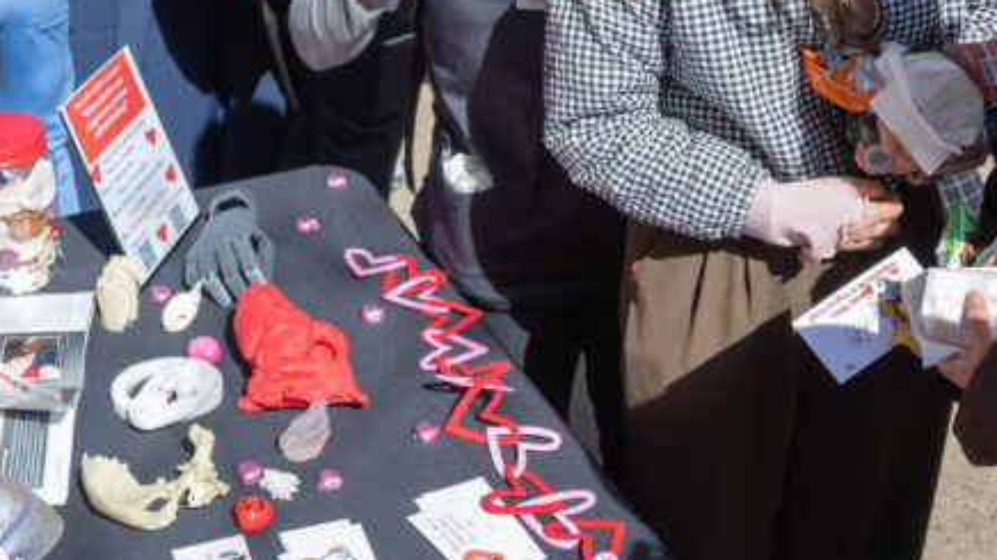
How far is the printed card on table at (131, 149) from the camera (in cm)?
247.9
